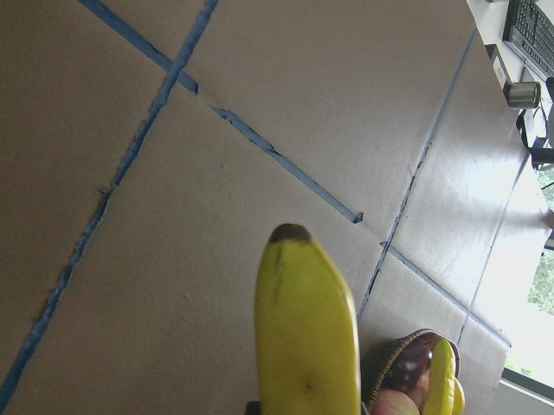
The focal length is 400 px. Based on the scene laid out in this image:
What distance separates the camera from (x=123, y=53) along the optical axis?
297mm

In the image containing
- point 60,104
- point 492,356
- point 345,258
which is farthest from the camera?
point 492,356

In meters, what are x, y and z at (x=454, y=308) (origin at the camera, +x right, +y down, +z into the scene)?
(0.354, 0.197, 0.804)

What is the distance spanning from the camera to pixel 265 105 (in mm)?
395

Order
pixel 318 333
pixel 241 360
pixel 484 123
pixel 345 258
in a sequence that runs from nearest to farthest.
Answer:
pixel 318 333, pixel 241 360, pixel 345 258, pixel 484 123

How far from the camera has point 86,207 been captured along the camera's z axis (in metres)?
0.299

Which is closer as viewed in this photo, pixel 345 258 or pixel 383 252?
pixel 345 258

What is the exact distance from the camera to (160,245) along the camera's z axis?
1.131 ft

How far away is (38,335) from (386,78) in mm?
469

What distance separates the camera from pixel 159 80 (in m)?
0.319

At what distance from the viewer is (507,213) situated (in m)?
0.925

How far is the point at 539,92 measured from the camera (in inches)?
34.51

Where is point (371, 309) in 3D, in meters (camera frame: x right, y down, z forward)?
(0.138, 0.147, 0.591)

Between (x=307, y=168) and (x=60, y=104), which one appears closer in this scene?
(x=60, y=104)

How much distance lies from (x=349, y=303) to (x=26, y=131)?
246 millimetres

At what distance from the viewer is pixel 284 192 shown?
0.432 m

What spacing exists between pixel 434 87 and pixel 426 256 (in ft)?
0.898

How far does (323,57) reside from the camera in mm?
438

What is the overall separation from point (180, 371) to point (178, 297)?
7.5 centimetres

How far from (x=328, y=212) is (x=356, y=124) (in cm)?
11.4

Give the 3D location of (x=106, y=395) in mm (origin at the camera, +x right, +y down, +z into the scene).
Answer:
(-142, 155, 334)

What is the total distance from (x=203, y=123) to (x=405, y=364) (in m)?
0.456

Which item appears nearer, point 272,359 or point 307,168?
point 272,359
